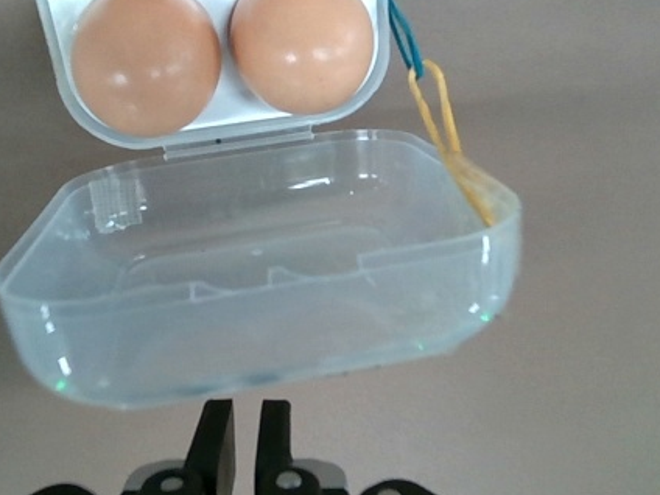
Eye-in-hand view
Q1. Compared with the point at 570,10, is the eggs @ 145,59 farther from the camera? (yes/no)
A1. No.

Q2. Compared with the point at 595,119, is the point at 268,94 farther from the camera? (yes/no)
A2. No.

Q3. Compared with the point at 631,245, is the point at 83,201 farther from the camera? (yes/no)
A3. No.

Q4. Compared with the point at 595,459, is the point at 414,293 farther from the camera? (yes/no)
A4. No.

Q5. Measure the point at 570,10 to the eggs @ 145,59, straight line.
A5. 166 mm.

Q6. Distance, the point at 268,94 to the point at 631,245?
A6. 207 mm.

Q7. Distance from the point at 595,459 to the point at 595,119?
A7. 210 mm.

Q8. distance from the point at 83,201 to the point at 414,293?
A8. 111 mm.

